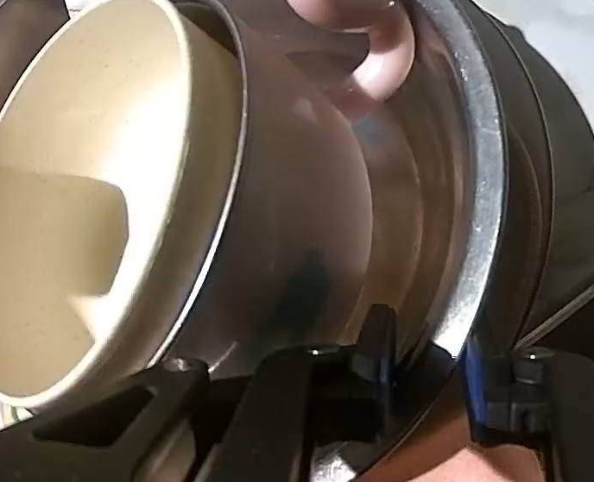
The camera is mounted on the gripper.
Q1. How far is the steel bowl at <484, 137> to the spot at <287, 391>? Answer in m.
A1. 0.081 m

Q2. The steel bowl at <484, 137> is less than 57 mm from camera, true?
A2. nope

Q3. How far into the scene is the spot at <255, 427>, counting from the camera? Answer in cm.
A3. 7.7 cm

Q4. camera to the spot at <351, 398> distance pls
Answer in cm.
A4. 9.8 cm

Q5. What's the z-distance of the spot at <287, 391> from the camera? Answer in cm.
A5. 8.7 cm

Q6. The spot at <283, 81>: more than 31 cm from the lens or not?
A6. nope

